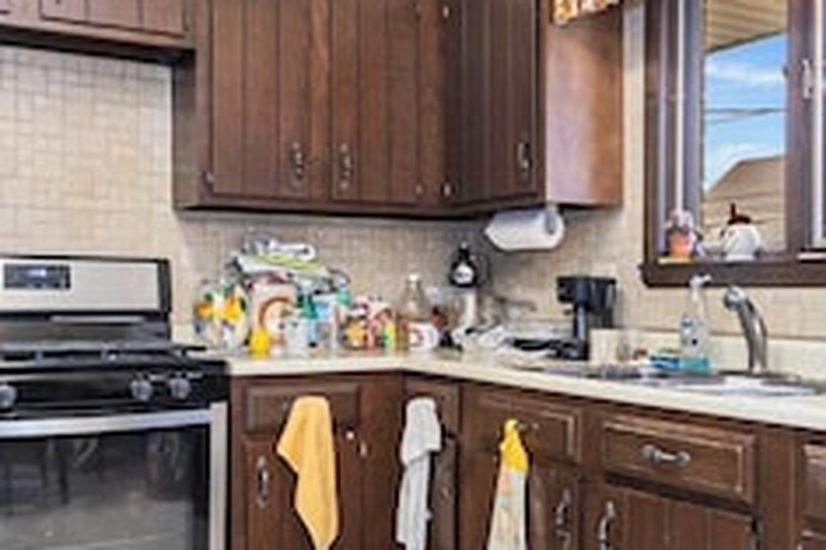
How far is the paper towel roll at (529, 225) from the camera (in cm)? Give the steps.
Endpoints: (484, 236), (565, 225)
True size ≈ 27.6 cm
Apparent size = √((565 - 484)² + (236 - 225)²) = 82 px
Focal length ≈ 1120 px
Depth = focal length × true size / apparent size = 1120 × 27.6 / 82 = 377.0 cm
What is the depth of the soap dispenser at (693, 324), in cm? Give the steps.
Endpoints: (694, 276), (700, 372)
True size ≈ 26.7 cm
Apparent size = √((700 - 694)² + (372 - 276)²) = 96 px
Depth = focal length × true size / apparent size = 1120 × 26.7 / 96 = 311.5 cm
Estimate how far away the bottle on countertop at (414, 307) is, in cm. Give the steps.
Endpoints: (408, 274), (421, 352)
True size ≈ 29.8 cm
Apparent size = √((421 - 408)² + (352 - 274)²) = 79 px
Depth = focal length × true size / apparent size = 1120 × 29.8 / 79 = 422.5 cm
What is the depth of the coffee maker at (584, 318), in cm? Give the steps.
Endpoints: (586, 274), (586, 359)
True size ≈ 27.4 cm
Apparent size = 359 - 274 = 85 px
Depth = focal length × true size / apparent size = 1120 × 27.4 / 85 = 361.0 cm
